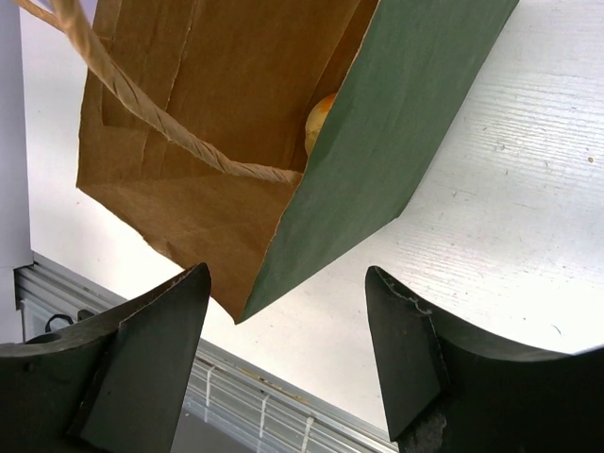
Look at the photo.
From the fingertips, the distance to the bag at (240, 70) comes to 156 mm.
